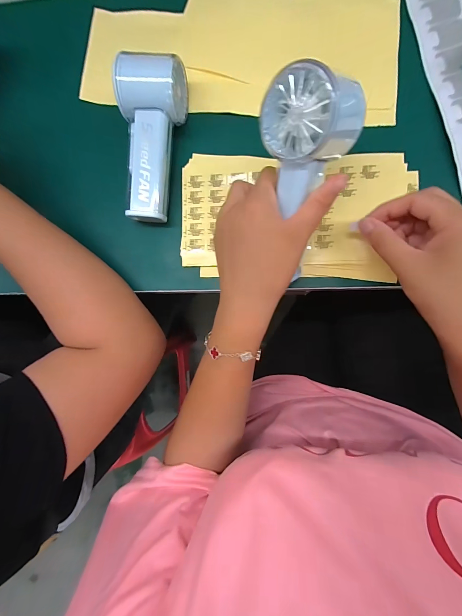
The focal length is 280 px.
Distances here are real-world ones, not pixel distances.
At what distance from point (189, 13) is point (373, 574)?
1.671 feet

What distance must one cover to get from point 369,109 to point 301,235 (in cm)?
19.1

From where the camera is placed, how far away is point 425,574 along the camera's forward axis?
154 millimetres

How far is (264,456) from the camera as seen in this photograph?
0.229 metres

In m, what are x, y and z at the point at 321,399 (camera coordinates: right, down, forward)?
(0.124, 0.125, 0.386)

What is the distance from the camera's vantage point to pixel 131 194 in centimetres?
28.0

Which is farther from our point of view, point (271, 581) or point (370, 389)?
point (370, 389)

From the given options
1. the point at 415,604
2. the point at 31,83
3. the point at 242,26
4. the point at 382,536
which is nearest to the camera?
the point at 415,604

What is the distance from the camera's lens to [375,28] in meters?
0.287

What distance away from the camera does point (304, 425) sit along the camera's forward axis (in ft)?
1.138

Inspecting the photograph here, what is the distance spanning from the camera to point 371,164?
0.905 feet

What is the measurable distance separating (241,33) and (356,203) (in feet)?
0.751

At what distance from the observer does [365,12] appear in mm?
288

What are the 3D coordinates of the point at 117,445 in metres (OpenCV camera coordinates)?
(-0.203, 0.246, 0.503)

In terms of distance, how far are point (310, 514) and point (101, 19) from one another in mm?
519

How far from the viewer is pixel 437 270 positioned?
20.1cm

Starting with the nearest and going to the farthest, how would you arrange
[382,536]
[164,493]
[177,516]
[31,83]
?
[382,536], [177,516], [164,493], [31,83]

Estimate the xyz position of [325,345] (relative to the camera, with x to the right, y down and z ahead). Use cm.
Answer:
(15.9, 6.2, 47.3)

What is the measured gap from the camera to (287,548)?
0.177 meters

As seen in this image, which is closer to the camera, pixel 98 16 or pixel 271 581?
pixel 271 581

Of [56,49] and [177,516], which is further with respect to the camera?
[56,49]

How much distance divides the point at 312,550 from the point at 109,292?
25.0 cm

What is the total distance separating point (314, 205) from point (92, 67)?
310 mm
